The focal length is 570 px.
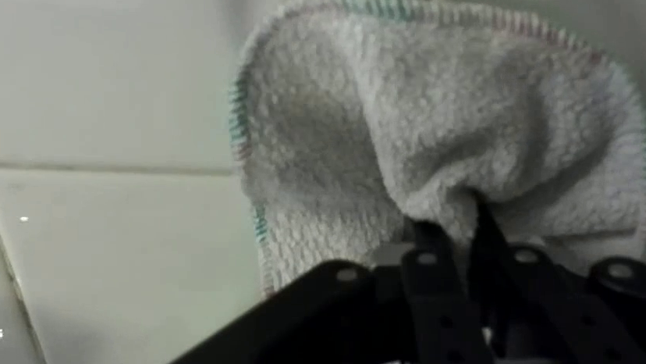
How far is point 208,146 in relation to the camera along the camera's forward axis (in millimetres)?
151

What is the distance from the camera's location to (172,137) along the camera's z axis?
14.9 cm

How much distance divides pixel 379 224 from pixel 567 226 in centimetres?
5.3

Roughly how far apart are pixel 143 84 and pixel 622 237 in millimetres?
135

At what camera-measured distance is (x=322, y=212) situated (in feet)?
0.544

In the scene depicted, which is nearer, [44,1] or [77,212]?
[44,1]

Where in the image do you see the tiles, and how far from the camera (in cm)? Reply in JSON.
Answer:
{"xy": [99, 36], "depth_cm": 12.9}

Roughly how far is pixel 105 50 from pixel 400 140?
7.2cm

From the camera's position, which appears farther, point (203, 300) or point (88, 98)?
point (203, 300)

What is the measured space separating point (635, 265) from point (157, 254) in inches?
5.09

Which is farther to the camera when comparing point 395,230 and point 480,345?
point 395,230

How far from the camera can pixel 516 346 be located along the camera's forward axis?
0.117m

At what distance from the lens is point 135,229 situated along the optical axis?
16.9cm

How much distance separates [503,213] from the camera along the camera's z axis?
0.515 ft

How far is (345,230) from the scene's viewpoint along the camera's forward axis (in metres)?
0.169

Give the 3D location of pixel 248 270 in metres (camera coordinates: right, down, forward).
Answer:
(-0.024, 0.028, 0.184)

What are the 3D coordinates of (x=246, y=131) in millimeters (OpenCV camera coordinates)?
(-19, -13, 146)

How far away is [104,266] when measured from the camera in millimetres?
178
